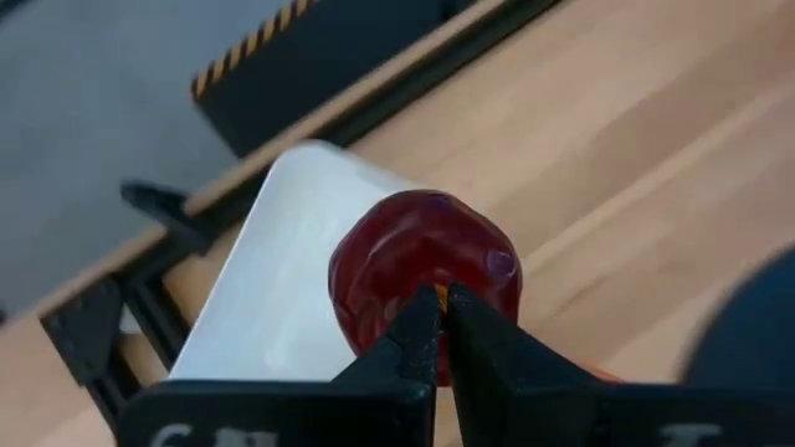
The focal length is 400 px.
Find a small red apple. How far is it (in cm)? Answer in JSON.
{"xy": [422, 266], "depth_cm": 12.2}
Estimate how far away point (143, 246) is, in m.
0.302
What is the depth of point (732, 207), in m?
0.301
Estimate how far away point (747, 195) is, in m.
0.301
